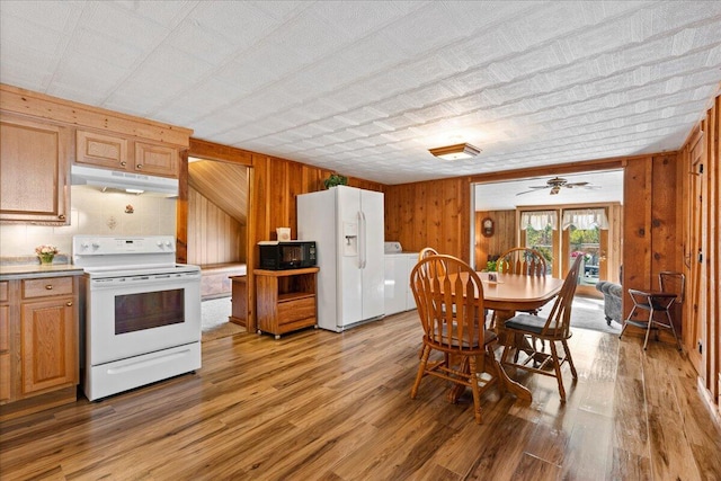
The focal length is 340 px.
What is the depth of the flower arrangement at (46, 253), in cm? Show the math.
Opposite edges: (35, 252), (58, 252)
Actual span ~ 18.3 cm
Apparent span = 58 - 35 = 23 px
Distance = focal length * actual span / apparent span = 340 * 18.3 / 23 = 270.5 cm
